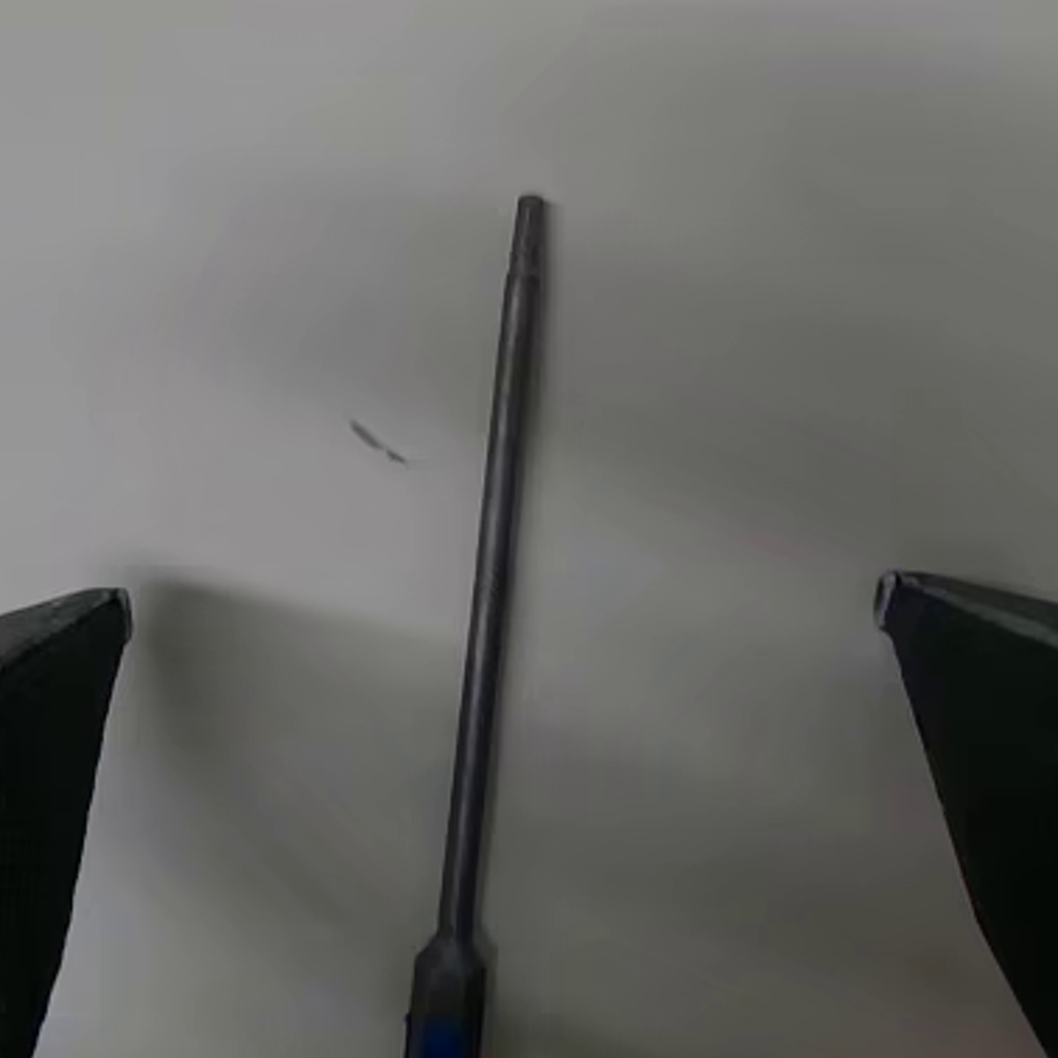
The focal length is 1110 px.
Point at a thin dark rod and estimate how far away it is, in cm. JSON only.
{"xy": [510, 401], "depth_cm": 11.1}
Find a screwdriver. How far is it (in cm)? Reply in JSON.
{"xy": [449, 997], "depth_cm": 10.6}
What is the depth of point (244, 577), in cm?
11.3
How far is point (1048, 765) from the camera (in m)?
0.076
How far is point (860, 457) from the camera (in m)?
0.109
